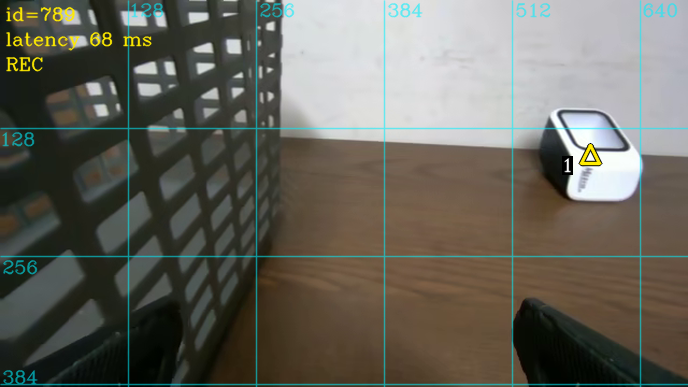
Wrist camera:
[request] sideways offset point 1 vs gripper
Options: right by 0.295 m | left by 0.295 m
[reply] right by 0.295 m
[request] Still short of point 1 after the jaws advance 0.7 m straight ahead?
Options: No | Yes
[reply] No
